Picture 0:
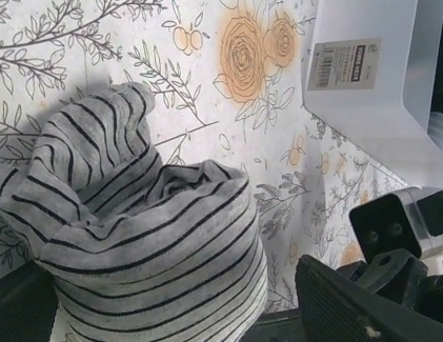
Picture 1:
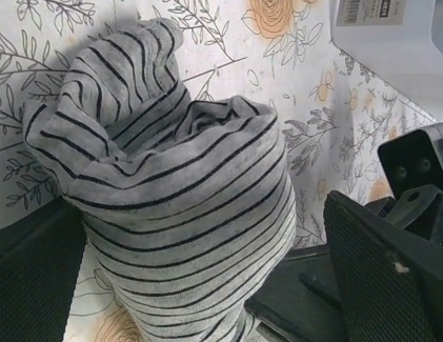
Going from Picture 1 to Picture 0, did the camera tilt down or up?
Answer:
up
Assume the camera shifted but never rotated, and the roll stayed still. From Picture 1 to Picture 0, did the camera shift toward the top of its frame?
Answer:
yes
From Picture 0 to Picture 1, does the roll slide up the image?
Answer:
yes
